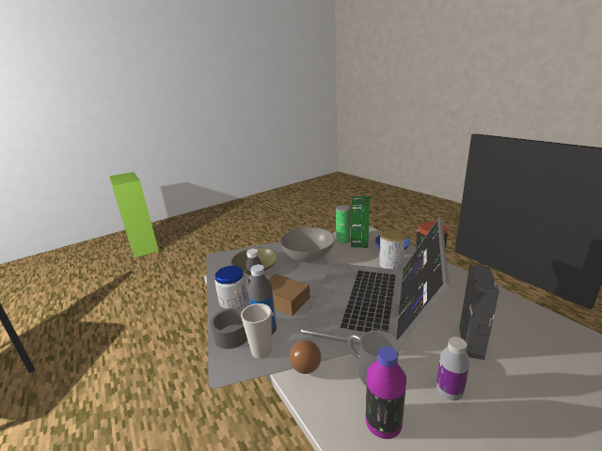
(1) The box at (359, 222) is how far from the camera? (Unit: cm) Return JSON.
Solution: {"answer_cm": 115.6}
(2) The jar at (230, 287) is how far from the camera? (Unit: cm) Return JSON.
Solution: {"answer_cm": 88.4}
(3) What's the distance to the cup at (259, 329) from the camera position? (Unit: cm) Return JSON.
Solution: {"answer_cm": 70.7}
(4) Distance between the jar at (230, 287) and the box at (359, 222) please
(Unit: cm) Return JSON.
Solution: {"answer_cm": 50.4}
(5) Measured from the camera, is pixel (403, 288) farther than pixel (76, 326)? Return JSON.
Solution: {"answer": false}
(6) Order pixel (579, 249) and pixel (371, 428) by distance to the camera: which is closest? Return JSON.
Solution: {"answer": "pixel (371, 428)"}
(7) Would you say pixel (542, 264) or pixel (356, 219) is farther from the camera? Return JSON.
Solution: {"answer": "pixel (542, 264)"}
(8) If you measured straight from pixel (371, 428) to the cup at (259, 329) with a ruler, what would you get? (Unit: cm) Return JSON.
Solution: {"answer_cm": 27.9}
